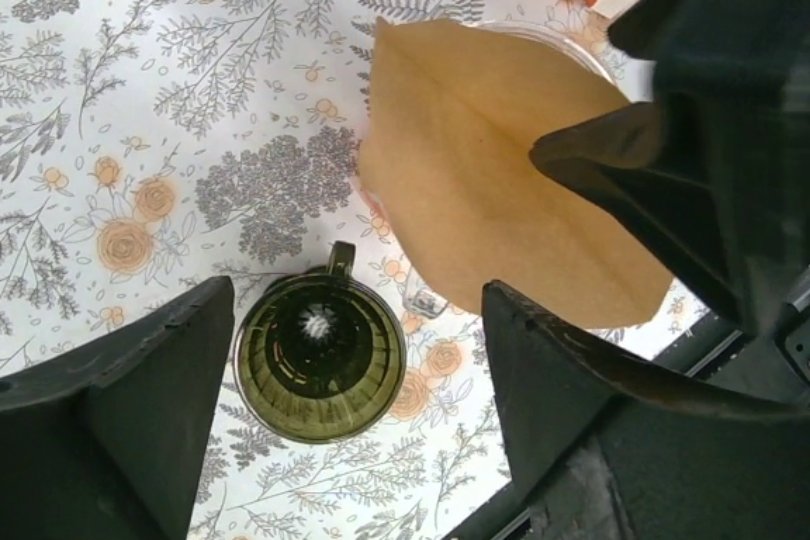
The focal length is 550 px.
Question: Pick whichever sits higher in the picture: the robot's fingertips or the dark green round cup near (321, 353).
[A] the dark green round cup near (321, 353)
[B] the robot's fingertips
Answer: B

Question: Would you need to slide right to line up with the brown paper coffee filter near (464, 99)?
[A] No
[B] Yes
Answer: B

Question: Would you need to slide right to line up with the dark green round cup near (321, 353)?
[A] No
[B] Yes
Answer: A

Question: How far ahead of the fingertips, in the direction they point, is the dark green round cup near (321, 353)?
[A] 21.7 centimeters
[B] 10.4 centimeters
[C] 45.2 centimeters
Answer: B

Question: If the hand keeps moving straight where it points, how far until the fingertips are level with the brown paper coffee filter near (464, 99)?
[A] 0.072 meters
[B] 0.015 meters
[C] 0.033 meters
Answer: A

